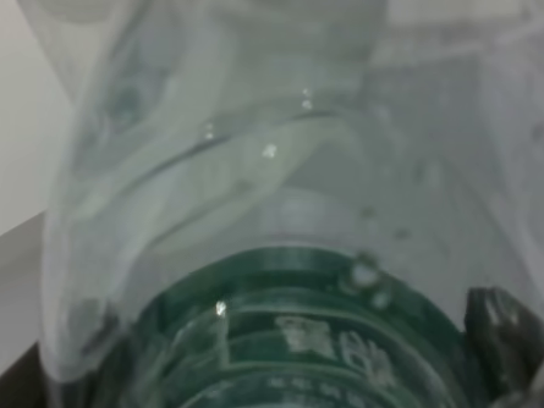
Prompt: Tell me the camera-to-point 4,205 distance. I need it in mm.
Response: 311 mm

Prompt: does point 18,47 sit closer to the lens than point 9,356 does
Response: Yes

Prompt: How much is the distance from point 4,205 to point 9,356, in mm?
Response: 79 mm

